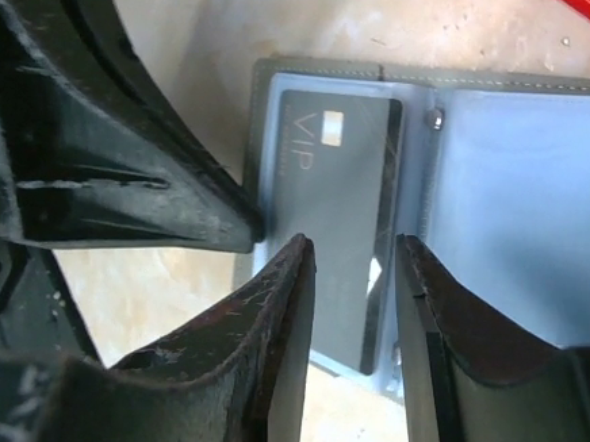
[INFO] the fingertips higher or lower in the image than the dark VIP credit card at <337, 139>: lower
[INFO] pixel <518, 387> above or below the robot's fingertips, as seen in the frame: below
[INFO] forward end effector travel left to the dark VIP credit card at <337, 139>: 45 millimeters
